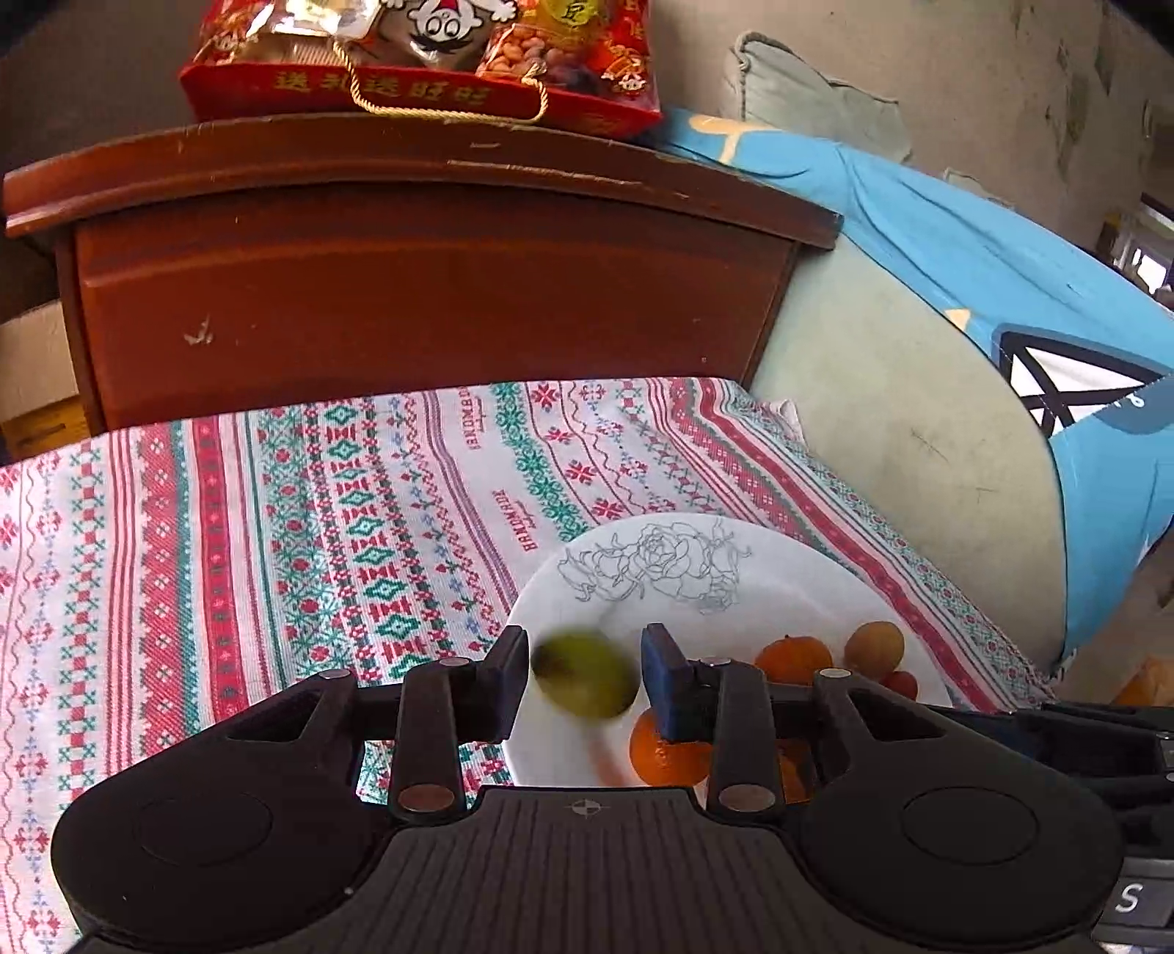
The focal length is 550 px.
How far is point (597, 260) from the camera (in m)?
0.289
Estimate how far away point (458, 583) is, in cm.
22.4
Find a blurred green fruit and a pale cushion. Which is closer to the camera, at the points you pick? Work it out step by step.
Blurred green fruit: at (585, 674), depth: about 15.0 cm
Pale cushion: at (902, 441), depth: about 34.1 cm
Compare the depths: 15.0 < 34.1
Closer to the camera: blurred green fruit
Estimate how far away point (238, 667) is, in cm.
16.5
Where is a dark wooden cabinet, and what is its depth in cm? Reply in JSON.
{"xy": [427, 279], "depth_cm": 24.9}
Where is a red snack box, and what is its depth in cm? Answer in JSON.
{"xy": [419, 76], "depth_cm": 31.7}
